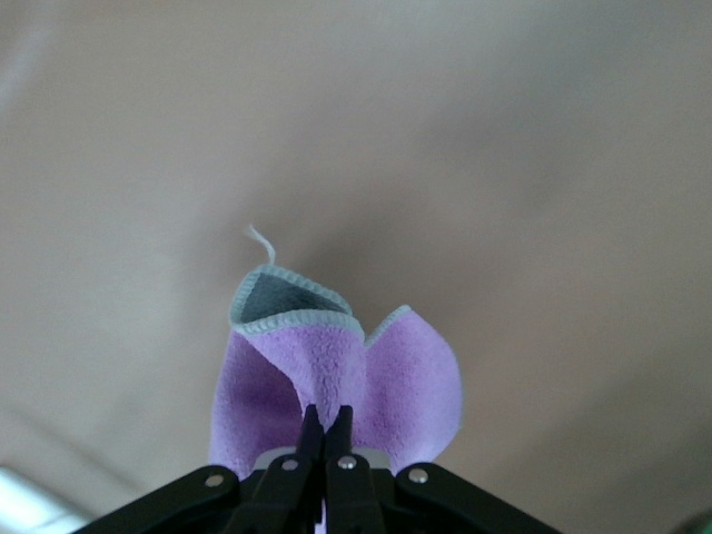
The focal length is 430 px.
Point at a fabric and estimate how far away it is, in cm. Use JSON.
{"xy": [300, 350], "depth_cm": 15.9}
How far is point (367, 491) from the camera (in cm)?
10.1
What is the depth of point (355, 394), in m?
0.17
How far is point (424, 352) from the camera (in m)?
0.19
